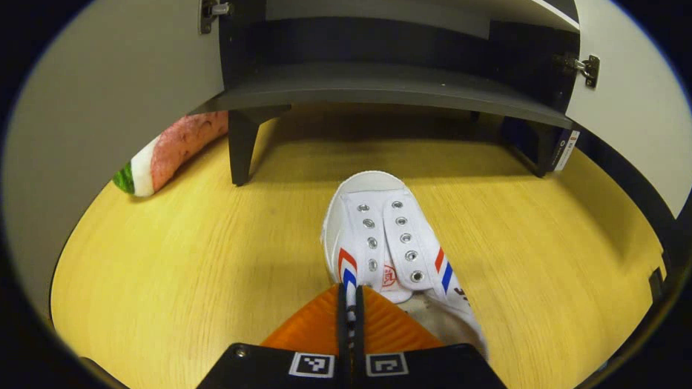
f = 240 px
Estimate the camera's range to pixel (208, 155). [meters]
~0.312 m

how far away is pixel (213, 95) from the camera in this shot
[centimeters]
~16.9 cm

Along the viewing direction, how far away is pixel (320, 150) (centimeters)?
~31.6 cm

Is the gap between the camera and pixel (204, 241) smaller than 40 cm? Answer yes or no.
yes

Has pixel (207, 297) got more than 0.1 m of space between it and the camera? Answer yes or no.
yes

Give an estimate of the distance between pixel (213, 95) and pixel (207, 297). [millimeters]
~198 mm

